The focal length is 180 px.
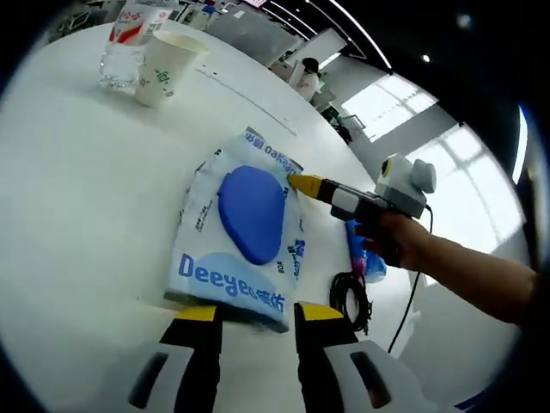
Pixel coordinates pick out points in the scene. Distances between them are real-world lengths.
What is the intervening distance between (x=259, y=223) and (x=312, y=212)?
109mm

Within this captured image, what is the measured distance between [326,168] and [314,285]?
236 millimetres

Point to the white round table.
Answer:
(76, 198)

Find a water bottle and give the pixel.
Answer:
(125, 43)

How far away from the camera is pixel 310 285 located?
18.1 cm

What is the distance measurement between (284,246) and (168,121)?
175 mm

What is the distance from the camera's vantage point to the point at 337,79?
11.155 feet

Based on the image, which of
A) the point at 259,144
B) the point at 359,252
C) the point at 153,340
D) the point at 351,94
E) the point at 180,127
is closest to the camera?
the point at 153,340

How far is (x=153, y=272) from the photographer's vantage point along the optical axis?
96 millimetres

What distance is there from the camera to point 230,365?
9.6 centimetres

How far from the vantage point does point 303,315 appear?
84mm

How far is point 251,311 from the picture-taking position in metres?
0.110

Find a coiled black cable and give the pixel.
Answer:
(348,296)

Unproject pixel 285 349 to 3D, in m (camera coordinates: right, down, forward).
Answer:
(0.015, 0.117, 0.127)

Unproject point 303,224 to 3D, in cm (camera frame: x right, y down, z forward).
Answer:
(4.3, 1.1, 21.8)

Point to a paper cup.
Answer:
(168, 56)

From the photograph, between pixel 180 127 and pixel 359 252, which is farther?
pixel 359 252

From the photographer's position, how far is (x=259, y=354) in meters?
0.113

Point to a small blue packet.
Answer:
(361, 254)

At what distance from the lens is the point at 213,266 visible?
112 mm

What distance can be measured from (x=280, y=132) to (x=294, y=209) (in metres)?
0.152

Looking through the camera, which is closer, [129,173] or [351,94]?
[129,173]
